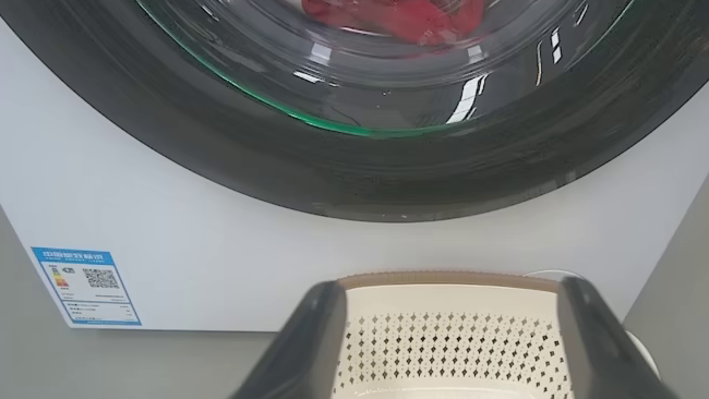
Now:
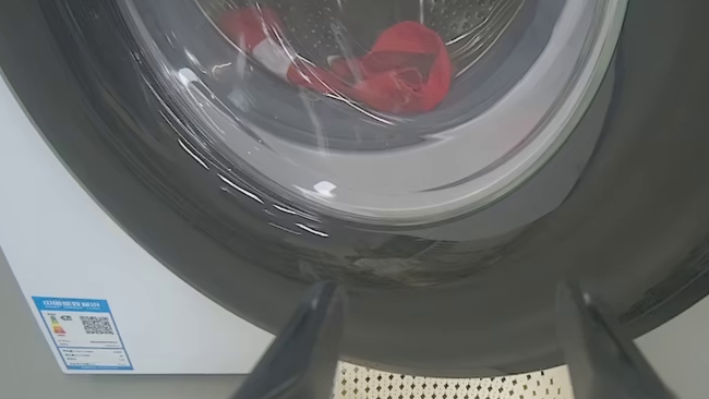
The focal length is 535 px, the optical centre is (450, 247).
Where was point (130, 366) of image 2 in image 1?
[138, 322]
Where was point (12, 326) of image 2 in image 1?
[16, 279]
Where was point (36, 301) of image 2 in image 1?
[36, 252]
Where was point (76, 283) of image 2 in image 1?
[79, 234]
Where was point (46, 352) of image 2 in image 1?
[49, 305]
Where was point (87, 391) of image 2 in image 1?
[94, 348]
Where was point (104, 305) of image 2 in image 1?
[107, 258]
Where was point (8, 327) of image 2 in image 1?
[11, 280]
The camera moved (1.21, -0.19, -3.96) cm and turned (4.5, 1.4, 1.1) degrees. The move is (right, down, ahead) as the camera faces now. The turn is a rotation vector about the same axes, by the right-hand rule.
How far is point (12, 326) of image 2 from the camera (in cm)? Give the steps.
In image 1: (16, 279)
Lens distortion: too large to triangulate
Depth by eye ≈ 56.8 cm
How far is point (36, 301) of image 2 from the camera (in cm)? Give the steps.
In image 1: (36, 252)
Lens distortion: too large to triangulate
Depth by eye ≈ 47.9 cm
